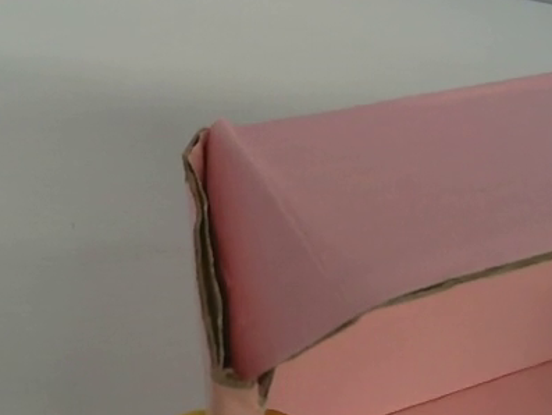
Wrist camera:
Q: Out of the surface at (56, 327) and the surface at (538, 64), which one is the farther away?
A: surface at (538, 64)
Q: Depth-wise, the surface at (469, 60) or the surface at (32, 146): which comes first?
A: surface at (32, 146)
Q: Let me know the depth of the surface at (170, 224). Report lengths in m. A rough figure will do. Leave out the unit.
A: 0.28
Q: What's the as-the-crow-flies distance from the surface at (32, 146) to the surface at (538, 64)? Report lengths in m. A rough figure will do. Leave out the unit.
A: 0.45
Q: What is the range offset of the surface at (66, 229) behind the surface at (59, 400)? Report lengths in m. A rough figure will do. Leave out the unit.
A: 0.04
Q: How far do you reckon the surface at (469, 60) is from the surface at (56, 327)? Report lengths in m. A rough figure will do. Leave out the unit.
A: 0.40
